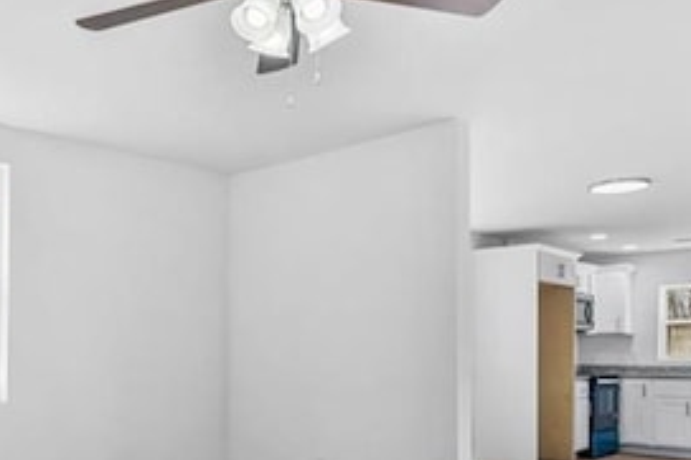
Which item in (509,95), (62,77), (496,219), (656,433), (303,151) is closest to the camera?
(62,77)

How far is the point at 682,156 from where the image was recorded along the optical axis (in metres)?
5.49

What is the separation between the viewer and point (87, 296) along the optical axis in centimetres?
426

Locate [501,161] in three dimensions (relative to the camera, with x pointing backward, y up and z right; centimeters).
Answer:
(-547, 42, 99)

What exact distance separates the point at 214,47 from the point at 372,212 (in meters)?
1.76

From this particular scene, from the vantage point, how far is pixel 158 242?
4787 mm

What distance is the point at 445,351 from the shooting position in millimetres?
4225

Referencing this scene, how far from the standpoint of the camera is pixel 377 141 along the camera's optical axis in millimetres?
4694

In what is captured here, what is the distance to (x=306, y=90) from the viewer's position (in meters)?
3.81

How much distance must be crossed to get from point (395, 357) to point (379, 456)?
0.60m

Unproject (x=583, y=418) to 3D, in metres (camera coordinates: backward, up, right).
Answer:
(-8.81, -2.19, 2.60)

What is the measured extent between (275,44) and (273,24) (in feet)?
0.44

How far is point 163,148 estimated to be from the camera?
15.2 feet

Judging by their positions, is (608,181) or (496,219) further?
(496,219)

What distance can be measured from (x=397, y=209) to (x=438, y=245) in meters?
0.36

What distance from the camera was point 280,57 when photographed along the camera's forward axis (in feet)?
8.43

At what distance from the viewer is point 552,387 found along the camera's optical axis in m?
8.67

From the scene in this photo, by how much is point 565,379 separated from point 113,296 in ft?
19.0

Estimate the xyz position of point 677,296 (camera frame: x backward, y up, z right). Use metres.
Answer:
(-10.22, -0.93, 3.97)

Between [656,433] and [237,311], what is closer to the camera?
[237,311]

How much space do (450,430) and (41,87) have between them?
283cm

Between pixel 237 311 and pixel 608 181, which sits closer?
pixel 237 311

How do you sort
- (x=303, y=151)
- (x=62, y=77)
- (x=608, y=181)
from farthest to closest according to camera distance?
(x=608, y=181), (x=303, y=151), (x=62, y=77)
